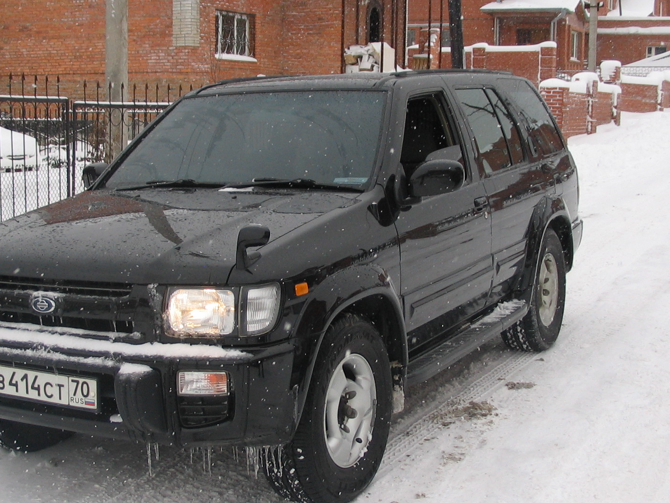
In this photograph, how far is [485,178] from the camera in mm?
5242

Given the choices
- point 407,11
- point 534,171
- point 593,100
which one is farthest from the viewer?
point 407,11

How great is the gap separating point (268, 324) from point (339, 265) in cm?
50

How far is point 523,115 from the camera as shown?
614cm

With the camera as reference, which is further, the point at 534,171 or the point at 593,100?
the point at 593,100

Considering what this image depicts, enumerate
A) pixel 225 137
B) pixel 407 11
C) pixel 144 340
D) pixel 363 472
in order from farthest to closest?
pixel 407 11 → pixel 225 137 → pixel 363 472 → pixel 144 340

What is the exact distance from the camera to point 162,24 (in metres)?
23.9

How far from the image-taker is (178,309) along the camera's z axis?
10.7 feet

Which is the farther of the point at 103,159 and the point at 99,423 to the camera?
the point at 103,159

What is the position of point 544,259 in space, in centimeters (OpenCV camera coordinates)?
(143, 5, 618)

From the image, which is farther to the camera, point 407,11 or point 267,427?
point 407,11

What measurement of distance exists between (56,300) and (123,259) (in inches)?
12.7

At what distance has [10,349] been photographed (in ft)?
11.4

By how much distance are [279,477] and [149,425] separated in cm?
66

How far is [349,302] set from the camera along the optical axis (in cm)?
367

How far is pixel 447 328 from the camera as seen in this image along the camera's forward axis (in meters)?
4.88

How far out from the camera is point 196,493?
3.93 meters

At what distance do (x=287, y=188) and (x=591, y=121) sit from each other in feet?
65.3

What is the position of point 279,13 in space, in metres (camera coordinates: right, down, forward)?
(-1.68, -7.23, 27.03)

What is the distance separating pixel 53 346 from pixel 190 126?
1.85 metres

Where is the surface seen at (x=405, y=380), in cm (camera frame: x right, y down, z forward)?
(33, 60, 420)

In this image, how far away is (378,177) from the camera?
165 inches

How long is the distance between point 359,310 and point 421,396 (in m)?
1.50
